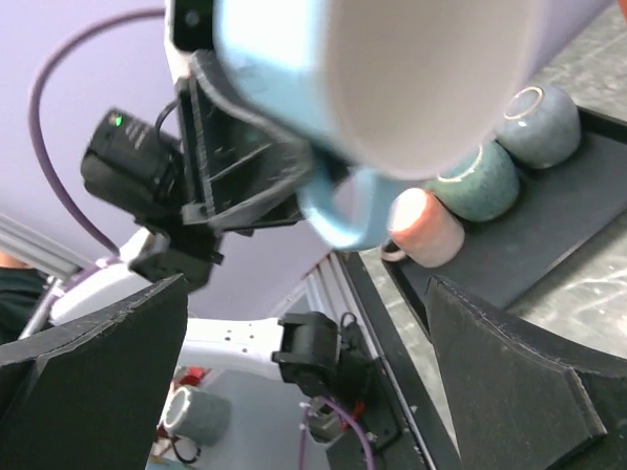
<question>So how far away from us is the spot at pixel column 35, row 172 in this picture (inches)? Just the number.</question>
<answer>25.9</answer>
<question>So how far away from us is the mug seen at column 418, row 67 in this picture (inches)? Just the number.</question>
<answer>4.6</answer>
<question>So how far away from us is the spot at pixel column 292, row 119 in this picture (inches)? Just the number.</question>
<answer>4.9</answer>
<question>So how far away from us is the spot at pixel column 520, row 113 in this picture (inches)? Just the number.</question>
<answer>20.2</answer>
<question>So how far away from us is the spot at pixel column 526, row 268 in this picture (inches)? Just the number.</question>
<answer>19.2</answer>
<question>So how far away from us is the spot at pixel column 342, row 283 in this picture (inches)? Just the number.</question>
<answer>29.2</answer>
